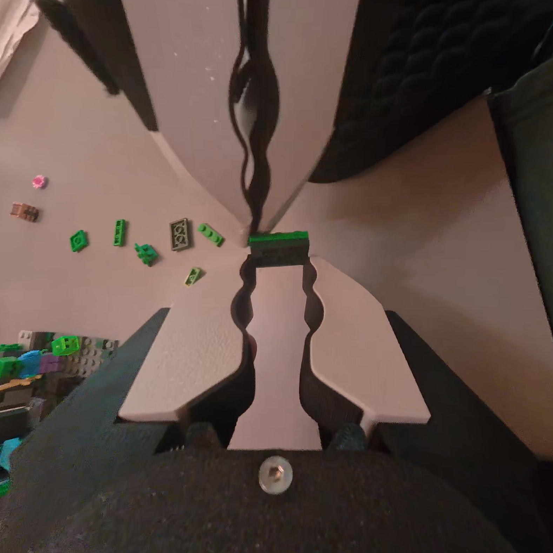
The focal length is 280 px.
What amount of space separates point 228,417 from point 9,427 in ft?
0.872

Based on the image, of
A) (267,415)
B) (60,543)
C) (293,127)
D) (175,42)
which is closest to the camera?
(60,543)

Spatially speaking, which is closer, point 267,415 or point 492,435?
point 492,435

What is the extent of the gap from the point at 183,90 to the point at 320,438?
177 millimetres

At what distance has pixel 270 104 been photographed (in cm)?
9.2

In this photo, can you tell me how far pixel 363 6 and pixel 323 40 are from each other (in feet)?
0.045

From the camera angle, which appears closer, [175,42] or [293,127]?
[175,42]

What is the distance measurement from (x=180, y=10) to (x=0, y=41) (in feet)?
1.746

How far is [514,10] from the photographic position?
0.508ft

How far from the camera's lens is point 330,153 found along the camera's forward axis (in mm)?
180

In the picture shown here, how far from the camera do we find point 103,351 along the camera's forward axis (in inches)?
9.02

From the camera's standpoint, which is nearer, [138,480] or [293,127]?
[138,480]

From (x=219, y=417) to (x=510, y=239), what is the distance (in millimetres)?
171

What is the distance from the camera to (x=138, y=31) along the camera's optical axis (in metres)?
0.067

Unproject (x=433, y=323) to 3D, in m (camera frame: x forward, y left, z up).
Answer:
(0.157, -0.088, -0.027)

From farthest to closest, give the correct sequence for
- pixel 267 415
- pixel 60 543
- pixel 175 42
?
1. pixel 267 415
2. pixel 175 42
3. pixel 60 543

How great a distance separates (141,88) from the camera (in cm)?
7.4

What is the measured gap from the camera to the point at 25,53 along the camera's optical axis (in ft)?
1.250

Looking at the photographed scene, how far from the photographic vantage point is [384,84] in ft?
0.565

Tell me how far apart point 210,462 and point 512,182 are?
0.656 ft

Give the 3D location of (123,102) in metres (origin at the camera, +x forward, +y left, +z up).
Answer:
(0.290, 0.154, 0.175)

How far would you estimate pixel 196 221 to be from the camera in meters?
0.230

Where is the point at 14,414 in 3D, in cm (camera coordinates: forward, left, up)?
(23.0, 21.0, -11.1)
